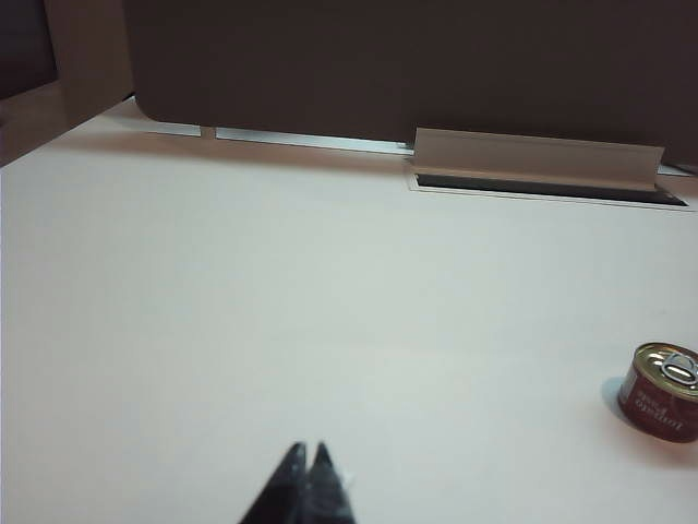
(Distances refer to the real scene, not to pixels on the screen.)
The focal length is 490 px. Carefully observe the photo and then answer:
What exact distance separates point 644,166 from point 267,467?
0.721 meters

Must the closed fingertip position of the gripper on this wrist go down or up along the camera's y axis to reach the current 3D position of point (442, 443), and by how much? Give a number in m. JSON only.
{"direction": "down", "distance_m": 0.069}

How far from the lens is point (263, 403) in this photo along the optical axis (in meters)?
0.311

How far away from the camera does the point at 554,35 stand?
0.677 m

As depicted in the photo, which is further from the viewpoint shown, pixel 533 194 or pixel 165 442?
pixel 533 194

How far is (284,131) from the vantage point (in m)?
0.764

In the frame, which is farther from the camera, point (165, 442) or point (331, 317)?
point (331, 317)

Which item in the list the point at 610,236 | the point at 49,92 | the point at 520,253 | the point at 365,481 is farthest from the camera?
the point at 49,92

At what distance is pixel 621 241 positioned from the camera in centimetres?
56.2

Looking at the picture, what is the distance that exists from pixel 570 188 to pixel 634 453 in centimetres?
48.5

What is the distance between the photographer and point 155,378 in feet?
1.059

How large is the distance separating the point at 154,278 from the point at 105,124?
19.67 inches

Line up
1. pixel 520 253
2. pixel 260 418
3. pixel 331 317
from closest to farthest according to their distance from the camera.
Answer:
pixel 260 418 < pixel 331 317 < pixel 520 253

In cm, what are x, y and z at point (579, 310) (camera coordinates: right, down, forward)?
(19.3, 4.1, 43.3)

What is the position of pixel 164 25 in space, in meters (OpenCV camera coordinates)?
(-0.267, -0.327, 0.685)

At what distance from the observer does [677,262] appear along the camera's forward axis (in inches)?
20.80

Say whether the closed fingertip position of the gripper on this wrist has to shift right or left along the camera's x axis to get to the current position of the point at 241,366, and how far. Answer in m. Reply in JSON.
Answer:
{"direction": "left", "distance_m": 0.070}

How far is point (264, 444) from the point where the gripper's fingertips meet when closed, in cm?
20.4

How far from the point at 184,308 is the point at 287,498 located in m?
0.333

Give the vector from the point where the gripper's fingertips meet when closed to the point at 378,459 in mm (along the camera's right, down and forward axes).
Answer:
(21, 73, 186)

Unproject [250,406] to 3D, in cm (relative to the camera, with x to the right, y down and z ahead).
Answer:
(-6.7, 8.9, 30.7)

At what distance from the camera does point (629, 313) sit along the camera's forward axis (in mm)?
434

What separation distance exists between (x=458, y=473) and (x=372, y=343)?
119 millimetres

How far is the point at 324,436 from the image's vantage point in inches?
11.51

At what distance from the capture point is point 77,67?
1689 millimetres

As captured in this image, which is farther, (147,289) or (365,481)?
(147,289)

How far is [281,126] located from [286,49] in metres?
0.110
